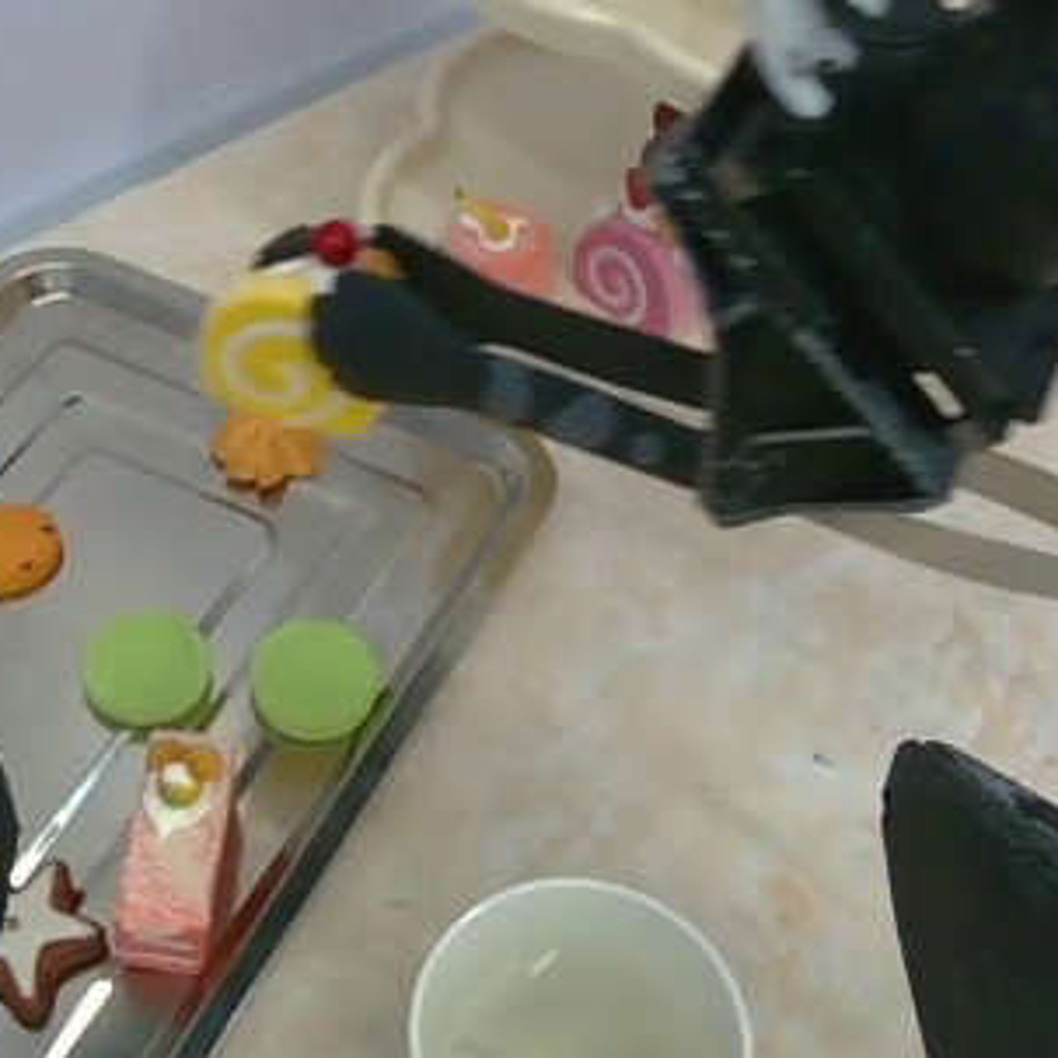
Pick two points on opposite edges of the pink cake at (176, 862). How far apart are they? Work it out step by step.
Physical span: about 6.9 cm
Endpoints: (167, 968), (188, 735)
Span in the image = sqrt((188 - 167)^2 + (968 - 735)^2) = 234 px
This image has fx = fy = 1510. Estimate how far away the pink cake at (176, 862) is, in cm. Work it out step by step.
Depth = focal length * physical span / span in the image = 1510 * 6.9 / 234 = 44.5 cm
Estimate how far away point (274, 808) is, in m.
0.497
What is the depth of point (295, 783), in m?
0.502
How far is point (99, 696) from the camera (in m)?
0.509
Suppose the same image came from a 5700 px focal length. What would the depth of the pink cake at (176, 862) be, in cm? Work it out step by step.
Depth = focal length * physical span / span in the image = 5700 * 6.9 / 234 = 168.1 cm
